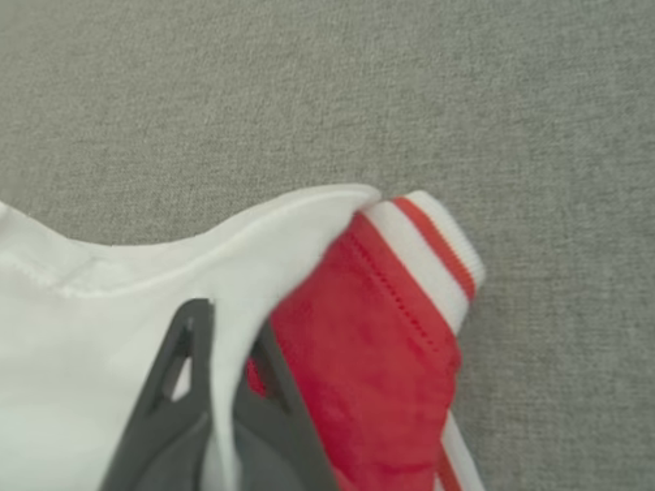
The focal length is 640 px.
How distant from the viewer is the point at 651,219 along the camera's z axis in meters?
0.160

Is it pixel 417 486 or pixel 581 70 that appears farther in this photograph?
pixel 581 70

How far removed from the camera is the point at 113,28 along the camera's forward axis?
0.272 metres

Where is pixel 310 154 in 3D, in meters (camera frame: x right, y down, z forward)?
(-0.006, -0.027, 0.196)

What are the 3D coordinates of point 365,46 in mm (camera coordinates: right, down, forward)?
(11, -64, 215)

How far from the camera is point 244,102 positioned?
218mm

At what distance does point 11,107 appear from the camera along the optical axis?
10.39 inches

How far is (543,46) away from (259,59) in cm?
8.9

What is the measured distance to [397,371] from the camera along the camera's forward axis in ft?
0.437

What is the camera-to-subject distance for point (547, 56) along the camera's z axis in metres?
0.192

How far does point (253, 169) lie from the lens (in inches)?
7.85

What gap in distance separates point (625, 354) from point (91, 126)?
0.616 feet

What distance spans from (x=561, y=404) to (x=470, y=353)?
2.1cm

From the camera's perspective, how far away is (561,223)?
165 mm

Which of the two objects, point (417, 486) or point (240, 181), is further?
point (240, 181)

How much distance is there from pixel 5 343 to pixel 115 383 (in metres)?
0.030

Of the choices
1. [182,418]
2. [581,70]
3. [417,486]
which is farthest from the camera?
[581,70]

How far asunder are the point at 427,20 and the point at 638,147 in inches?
3.02

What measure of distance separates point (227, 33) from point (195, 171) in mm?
66

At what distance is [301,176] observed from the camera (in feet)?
0.631

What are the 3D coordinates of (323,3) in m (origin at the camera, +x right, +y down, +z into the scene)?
(-0.002, -0.086, 0.235)

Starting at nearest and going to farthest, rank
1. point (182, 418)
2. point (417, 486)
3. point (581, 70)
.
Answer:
point (182, 418)
point (417, 486)
point (581, 70)
